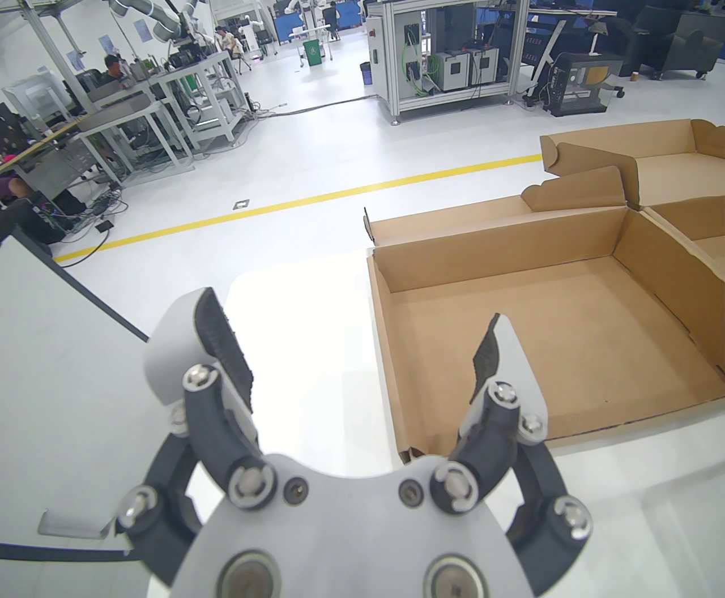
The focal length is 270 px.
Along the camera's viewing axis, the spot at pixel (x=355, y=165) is 7.3 ft out.
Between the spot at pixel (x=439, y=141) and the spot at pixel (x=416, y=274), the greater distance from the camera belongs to the spot at pixel (x=439, y=141).
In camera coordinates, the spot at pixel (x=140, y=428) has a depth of 1.6 ft.
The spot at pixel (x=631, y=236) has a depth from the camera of 1.0 ft.
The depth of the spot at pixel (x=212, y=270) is 5.5 ft.
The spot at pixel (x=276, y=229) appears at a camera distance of 6.1 ft.
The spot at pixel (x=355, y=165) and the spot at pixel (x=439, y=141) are 2.5 ft apart.
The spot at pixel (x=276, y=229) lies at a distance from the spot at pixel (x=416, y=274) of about 5.5 ft.
